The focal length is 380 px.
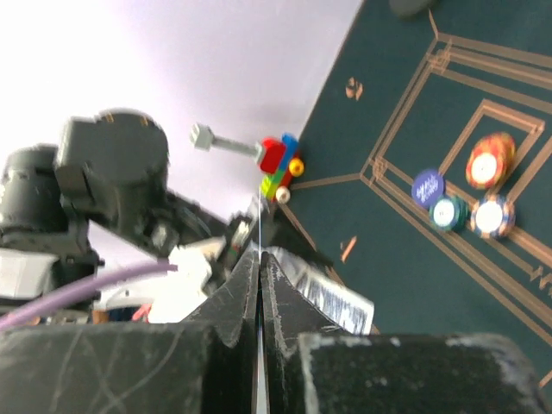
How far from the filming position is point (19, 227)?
0.261 meters

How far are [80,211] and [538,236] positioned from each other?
412 mm

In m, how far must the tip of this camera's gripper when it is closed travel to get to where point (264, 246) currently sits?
0.140

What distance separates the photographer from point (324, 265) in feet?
1.105

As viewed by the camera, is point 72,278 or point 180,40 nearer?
point 72,278

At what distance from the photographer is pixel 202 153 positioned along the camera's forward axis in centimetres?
78.9

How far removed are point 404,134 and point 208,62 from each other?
1.252 feet

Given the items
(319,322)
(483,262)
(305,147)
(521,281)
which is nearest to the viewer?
(319,322)

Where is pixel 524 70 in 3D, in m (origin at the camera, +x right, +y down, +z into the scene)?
(0.266, -0.146, 0.408)

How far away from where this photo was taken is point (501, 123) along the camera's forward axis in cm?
41.9

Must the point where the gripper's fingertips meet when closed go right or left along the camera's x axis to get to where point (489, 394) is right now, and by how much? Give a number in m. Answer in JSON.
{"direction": "right", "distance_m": 0.024}

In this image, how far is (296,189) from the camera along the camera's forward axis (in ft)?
2.463

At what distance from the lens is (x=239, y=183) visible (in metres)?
0.862

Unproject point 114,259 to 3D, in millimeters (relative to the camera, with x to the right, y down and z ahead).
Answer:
(-371, 120, 842)

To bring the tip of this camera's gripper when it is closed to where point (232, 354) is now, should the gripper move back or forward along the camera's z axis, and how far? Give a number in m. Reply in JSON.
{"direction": "back", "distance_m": 0.107}

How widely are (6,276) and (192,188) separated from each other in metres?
0.458

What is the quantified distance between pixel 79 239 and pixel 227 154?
0.544 m

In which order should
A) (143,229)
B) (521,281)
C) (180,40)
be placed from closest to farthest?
(143,229), (521,281), (180,40)

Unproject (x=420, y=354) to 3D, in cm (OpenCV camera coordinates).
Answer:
(1.2, 1.3, 3.2)

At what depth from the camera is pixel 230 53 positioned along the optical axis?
2.286 ft

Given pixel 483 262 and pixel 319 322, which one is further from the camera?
pixel 483 262

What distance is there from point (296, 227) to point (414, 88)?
1.051 ft

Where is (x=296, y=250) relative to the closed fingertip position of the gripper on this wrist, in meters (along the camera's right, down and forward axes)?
(0.023, 0.008, 0.167)

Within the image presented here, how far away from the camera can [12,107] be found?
2.060 ft

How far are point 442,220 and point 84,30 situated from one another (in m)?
0.612

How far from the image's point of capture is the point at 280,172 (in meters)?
0.739
